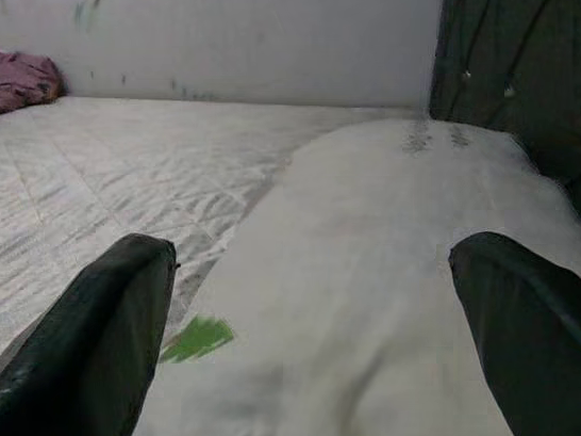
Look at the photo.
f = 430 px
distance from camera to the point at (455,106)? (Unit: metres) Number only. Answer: 0.962
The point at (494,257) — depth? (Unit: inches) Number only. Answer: 3.5
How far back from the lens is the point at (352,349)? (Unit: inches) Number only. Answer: 8.6
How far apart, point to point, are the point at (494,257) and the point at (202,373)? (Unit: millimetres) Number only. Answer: 187
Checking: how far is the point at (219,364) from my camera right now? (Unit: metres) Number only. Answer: 0.235
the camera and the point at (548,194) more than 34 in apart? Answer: No
